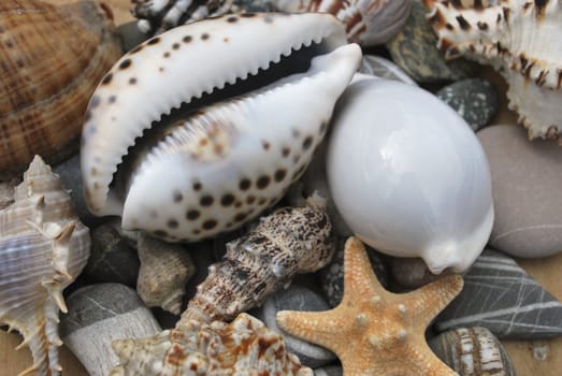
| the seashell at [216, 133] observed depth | 249 millimeters. |
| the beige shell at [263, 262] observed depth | 255 millimeters. |
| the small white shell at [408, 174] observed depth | 249 millimeters. |
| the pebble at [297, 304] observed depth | 264 millimeters. |
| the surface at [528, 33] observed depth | 265 millimeters. |
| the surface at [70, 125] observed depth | 270 millimeters. |
